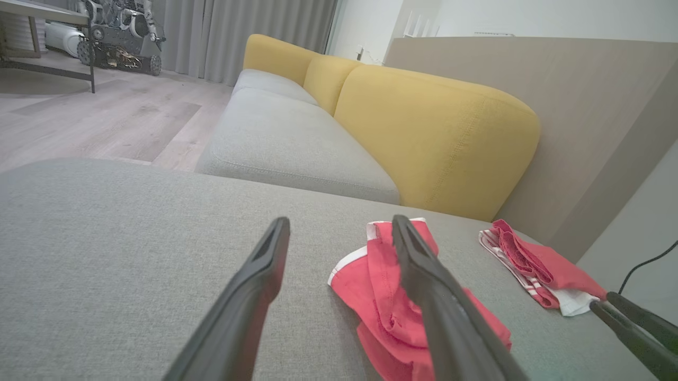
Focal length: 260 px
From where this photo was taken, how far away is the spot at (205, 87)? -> Roughly 2.869 meters.
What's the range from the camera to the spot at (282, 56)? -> Roughly 2.559 meters.
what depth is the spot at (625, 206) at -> 0.748 meters from the camera.
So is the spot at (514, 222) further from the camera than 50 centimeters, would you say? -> Yes
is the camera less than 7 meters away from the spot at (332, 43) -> Yes
